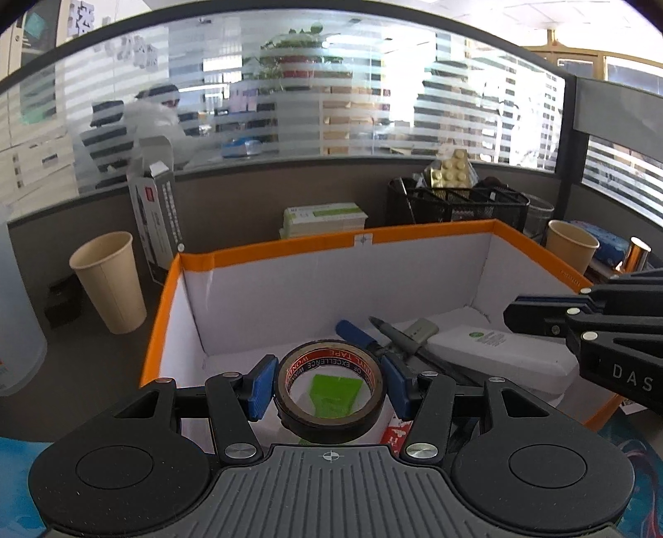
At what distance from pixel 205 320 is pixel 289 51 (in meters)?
0.309

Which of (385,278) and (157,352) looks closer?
(157,352)

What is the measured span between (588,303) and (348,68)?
0.352 metres

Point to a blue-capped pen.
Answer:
(354, 333)

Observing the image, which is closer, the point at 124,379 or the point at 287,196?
the point at 124,379

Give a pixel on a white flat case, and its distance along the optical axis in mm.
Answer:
(497, 352), 197 mm

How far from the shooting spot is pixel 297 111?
32.6 centimetres

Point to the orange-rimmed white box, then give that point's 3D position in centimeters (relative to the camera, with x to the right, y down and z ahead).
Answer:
(361,239), at (2.1, -3.5, 23.5)

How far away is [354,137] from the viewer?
0.360 metres

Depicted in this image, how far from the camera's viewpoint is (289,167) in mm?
355

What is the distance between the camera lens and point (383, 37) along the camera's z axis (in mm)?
292

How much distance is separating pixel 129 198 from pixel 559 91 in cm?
72.5

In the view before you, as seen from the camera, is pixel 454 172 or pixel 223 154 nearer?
pixel 223 154

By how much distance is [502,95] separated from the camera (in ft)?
1.199

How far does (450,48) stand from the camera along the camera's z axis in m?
0.312

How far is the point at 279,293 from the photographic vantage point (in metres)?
0.239

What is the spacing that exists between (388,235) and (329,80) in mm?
226

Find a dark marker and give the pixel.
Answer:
(398, 333)

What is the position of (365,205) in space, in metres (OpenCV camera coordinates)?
(0.043, -0.107, 0.404)

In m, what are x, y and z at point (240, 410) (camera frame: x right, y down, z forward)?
(-0.026, 0.035, 0.078)

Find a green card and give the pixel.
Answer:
[334,393]

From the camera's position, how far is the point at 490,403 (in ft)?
0.240
